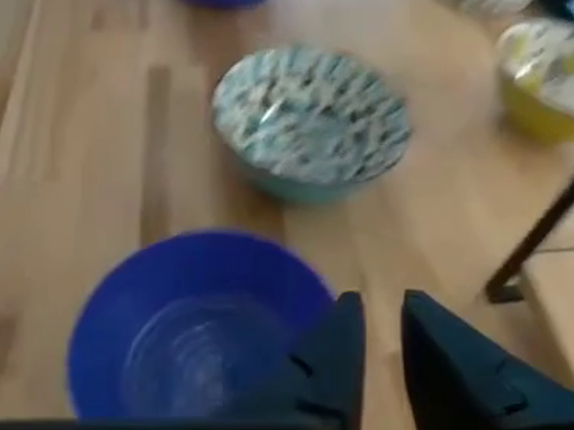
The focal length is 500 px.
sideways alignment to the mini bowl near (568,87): 18.9 cm right
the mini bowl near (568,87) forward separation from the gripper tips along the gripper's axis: 35.3 cm
